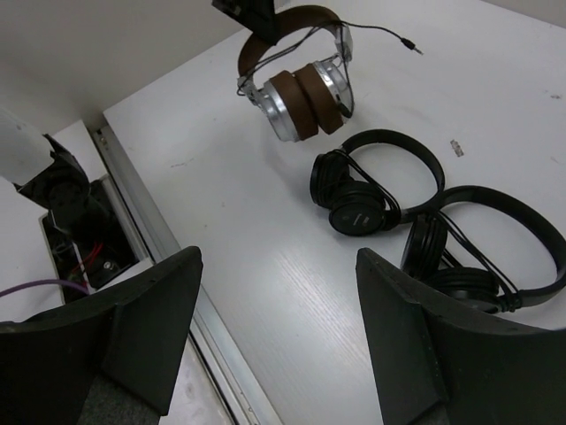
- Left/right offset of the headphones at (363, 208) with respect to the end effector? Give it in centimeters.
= right by 8.6
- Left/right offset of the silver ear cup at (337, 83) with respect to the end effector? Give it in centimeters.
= right by 5.3
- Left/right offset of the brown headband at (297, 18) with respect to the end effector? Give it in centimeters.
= right by 1.2
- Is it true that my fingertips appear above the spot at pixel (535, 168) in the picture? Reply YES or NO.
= NO
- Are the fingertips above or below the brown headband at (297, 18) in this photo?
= below
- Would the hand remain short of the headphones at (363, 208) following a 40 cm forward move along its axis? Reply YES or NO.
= NO
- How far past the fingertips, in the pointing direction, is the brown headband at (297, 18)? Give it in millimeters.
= 404
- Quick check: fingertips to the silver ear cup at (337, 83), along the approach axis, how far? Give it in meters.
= 0.258
